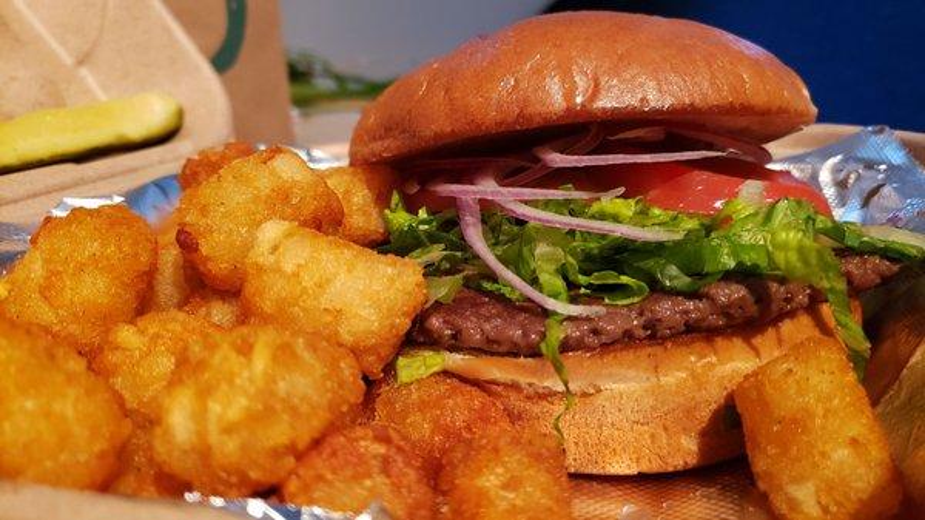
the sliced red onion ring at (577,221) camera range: 280 mm
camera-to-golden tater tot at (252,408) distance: 235 mm
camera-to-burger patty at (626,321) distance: 270 mm
